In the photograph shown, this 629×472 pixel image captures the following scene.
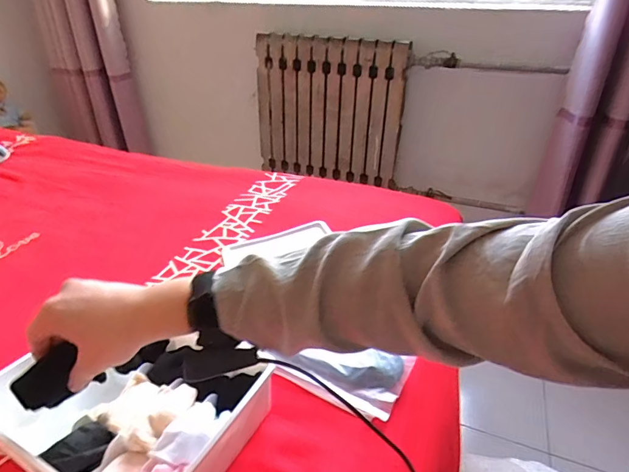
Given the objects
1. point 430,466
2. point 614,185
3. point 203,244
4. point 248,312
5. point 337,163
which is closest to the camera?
point 248,312

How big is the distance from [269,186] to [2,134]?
40.99 inches

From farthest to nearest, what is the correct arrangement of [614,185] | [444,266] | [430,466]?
[614,185], [430,466], [444,266]

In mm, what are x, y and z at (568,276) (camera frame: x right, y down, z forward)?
(159, 25, 263)

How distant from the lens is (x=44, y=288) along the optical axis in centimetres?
72.5

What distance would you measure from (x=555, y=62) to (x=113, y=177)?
158.2cm

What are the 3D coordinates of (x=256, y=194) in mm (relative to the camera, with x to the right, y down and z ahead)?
(-143, -103, 1037)

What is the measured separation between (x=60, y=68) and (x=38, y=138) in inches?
26.10

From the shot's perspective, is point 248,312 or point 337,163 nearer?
point 248,312

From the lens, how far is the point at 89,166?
4.008 ft

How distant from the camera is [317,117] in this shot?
1599 mm

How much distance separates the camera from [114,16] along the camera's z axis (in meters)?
1.73

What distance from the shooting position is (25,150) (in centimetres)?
132.6

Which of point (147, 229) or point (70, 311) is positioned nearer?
point (70, 311)

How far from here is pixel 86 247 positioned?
0.85m

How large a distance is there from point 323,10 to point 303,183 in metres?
0.90

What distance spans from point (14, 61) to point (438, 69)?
178.6 centimetres

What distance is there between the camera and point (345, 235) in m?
0.37

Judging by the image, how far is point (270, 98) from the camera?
162.8cm

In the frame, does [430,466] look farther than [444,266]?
Yes

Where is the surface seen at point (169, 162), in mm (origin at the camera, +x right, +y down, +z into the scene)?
(-426, -215, 1232)

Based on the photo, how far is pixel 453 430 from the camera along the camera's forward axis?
577mm

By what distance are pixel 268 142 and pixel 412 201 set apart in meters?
0.94
